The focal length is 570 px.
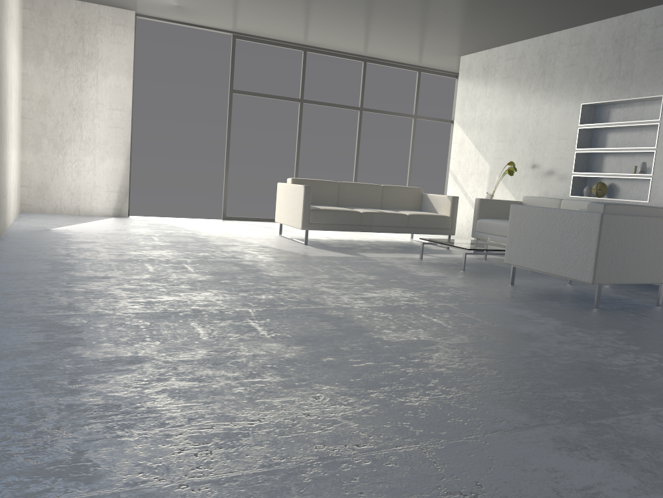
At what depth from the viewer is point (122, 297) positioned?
9.49 ft

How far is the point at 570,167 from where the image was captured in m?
6.21

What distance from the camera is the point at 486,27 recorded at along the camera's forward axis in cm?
648

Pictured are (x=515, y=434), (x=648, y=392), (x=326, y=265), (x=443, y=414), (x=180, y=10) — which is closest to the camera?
(x=515, y=434)

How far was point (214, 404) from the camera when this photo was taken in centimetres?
165

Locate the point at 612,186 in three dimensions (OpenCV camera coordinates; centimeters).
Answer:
(293, -65, 598)

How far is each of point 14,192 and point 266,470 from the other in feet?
18.5

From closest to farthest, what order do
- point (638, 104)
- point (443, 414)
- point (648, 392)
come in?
point (443, 414)
point (648, 392)
point (638, 104)

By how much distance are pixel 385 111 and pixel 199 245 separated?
4646mm

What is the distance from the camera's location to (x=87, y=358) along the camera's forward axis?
1.95m

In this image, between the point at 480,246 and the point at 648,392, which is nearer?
the point at 648,392

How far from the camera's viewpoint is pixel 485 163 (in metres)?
7.46

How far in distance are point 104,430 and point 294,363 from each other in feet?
2.53

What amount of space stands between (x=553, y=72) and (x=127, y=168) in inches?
204

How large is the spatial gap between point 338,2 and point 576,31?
258 cm

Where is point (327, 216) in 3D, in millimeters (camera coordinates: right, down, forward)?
(-36, -322, 5776)

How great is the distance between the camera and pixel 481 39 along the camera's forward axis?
276 inches

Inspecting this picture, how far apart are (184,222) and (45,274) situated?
392 cm

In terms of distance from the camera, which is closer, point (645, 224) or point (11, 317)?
point (11, 317)

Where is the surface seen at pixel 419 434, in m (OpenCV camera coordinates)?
(0.24, 0.50, 1.56)

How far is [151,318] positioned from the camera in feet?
8.31

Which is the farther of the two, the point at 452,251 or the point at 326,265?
the point at 452,251

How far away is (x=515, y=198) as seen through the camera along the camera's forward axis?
6.97 m
